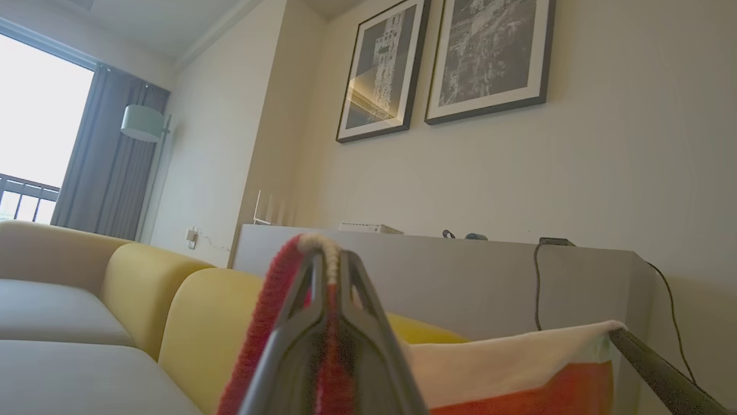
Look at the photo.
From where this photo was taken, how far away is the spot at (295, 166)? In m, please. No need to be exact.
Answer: 2.03 metres.
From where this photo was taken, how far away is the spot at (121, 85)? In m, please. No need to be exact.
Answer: 3.18 metres.
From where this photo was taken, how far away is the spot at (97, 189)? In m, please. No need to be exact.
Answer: 2.99 metres.
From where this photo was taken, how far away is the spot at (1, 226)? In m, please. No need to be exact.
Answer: 1.91 metres.
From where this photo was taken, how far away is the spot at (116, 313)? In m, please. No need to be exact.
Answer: 1.74 metres.
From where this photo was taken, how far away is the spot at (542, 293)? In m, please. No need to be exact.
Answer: 0.77 metres.
